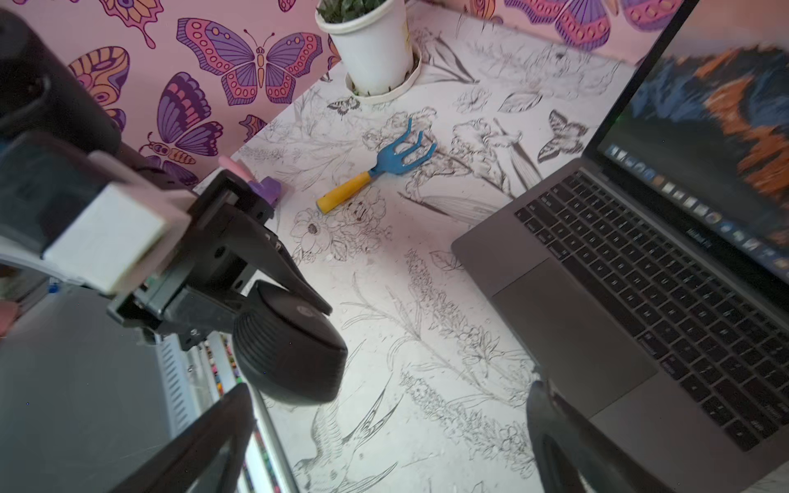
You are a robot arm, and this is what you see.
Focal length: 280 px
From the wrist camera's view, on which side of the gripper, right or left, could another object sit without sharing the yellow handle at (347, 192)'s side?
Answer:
right
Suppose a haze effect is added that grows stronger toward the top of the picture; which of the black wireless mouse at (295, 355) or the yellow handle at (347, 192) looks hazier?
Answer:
the yellow handle
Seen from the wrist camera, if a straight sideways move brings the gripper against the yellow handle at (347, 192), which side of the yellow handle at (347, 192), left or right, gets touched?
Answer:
right
